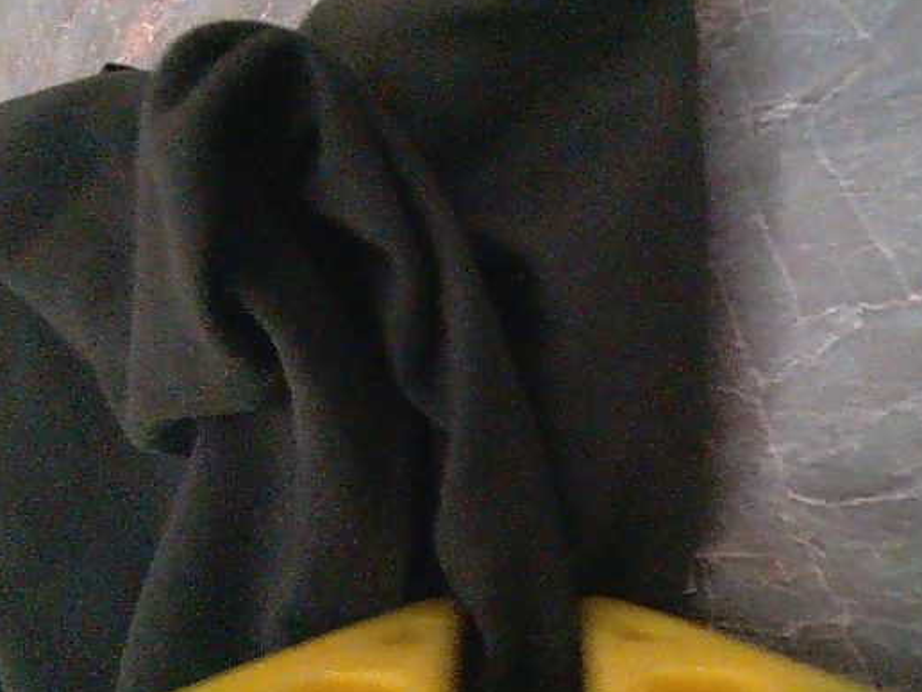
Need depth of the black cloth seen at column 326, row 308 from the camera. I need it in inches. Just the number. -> 3
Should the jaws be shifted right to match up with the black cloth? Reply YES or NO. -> NO
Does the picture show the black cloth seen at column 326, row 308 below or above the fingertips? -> above
